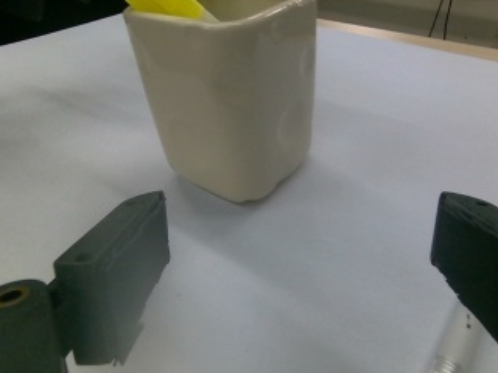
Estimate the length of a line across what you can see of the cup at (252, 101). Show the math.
Actual size ≈ 9.3 cm
Opposite edges: (148, 101), (312, 101)
Size in pixels = 312 - 148 = 164 px
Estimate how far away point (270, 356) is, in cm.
14.2
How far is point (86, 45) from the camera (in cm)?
46.0
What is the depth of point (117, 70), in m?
0.386
